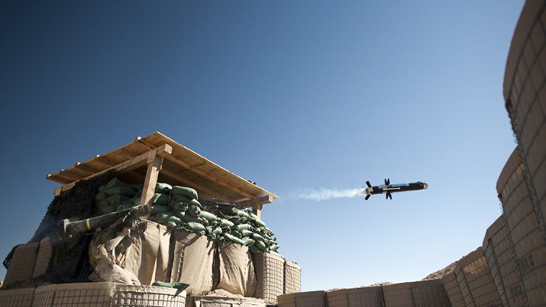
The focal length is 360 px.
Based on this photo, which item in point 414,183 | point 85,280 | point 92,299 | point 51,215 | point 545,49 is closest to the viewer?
point 545,49

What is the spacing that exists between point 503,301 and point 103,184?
35.0 ft

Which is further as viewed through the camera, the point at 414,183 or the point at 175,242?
the point at 414,183

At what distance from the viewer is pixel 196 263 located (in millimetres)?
10352

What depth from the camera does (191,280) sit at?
397 inches

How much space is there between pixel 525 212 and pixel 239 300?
8.70 metres

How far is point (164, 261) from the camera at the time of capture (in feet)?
31.1

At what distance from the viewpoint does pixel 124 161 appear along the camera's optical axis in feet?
38.4

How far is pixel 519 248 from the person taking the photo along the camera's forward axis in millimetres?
3869

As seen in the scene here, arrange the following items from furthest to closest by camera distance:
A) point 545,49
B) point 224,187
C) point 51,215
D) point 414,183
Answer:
1. point 414,183
2. point 224,187
3. point 51,215
4. point 545,49

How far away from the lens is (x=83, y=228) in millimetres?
8531

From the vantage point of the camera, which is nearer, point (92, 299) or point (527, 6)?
point (527, 6)

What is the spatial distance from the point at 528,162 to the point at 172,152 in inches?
394

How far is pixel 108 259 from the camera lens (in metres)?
7.69

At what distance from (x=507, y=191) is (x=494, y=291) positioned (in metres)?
2.49

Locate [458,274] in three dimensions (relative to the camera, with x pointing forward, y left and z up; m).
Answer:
(7.07, -3.65, -2.39)

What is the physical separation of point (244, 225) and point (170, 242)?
10.4 ft

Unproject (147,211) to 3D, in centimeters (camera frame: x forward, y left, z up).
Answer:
(902, 315, -146)

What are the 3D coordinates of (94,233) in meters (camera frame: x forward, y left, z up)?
(8.91, 4.42, -1.99)

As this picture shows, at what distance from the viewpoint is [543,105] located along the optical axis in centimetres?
251

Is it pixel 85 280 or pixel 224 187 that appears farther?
pixel 224 187

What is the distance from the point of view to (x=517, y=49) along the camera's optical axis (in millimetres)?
2725

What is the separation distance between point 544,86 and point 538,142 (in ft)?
1.43
